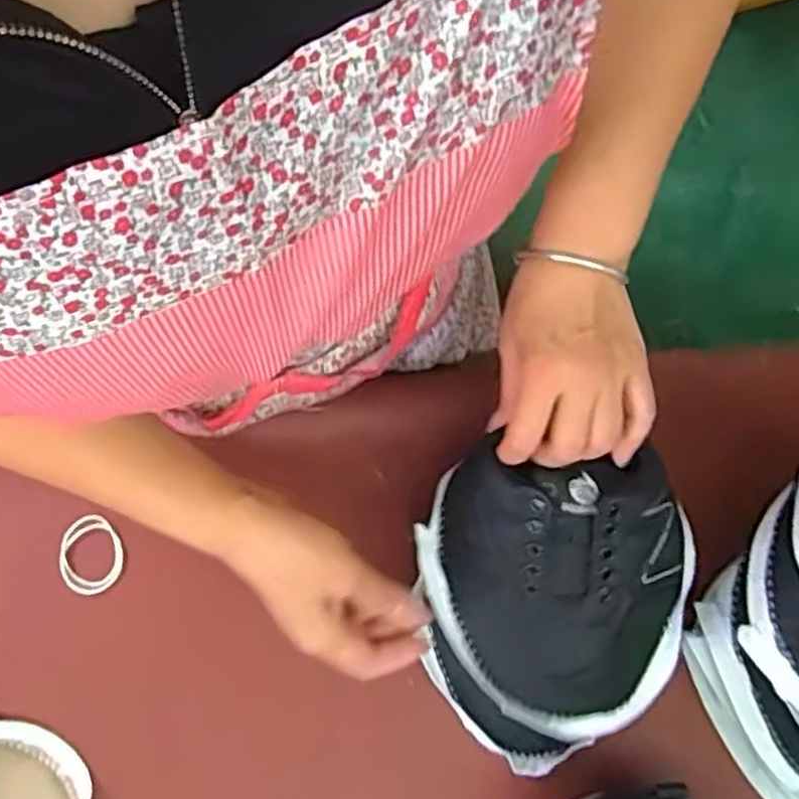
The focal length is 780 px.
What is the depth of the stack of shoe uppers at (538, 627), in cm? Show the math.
Opposite edges: (531, 464), (531, 777)
Actual size ≈ 20.4 cm
Apparent size = 777 − 464 = 313 px
Depth = focal length × actual size ÷ apparent size = 780 × 20.4 ÷ 313 = 50.8 cm
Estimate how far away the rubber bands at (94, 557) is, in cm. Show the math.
Opposite edges: (90, 514), (90, 598)
Actual size ≈ 6.6 cm
Apparent size = 598 − 514 = 84 px
Depth = focal length × actual size ÷ apparent size = 780 × 6.6 ÷ 84 = 61.3 cm
